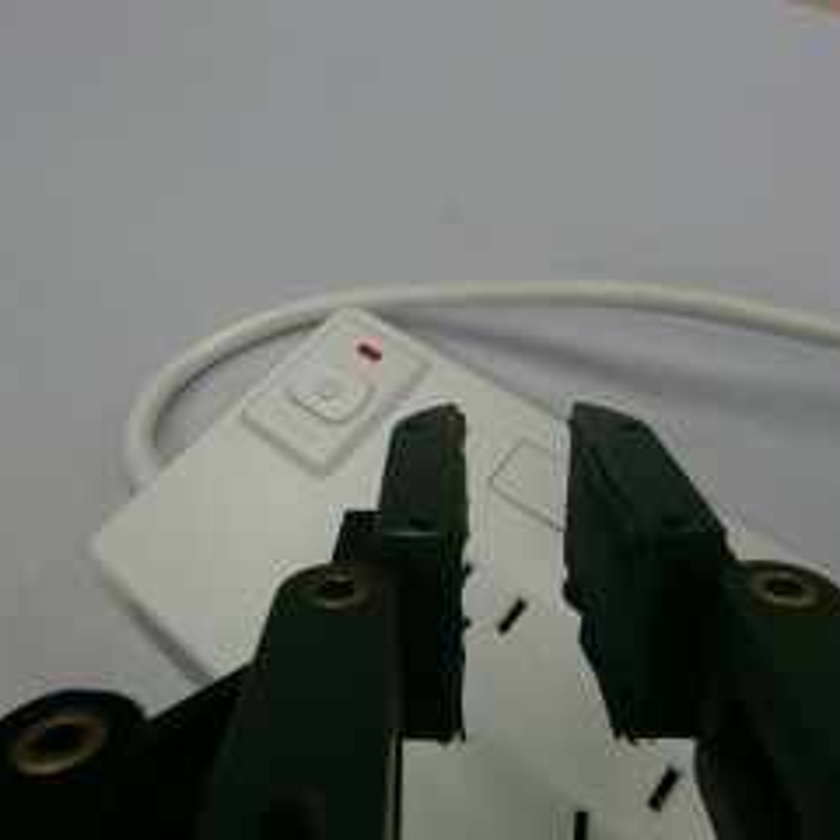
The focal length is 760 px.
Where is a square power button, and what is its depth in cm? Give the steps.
Position in the image: (323, 404)
Opposite edges: (281, 449), (388, 337)
Size in pixels = √((388 - 281)² + (449 - 337)²) = 155 px
Actual size ≈ 3.7 cm
Depth = focal length × actual size / size in pixels = 760 × 3.7 / 155 = 18.1 cm
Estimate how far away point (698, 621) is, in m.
0.08
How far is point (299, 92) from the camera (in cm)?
29.5
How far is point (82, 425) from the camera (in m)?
0.21
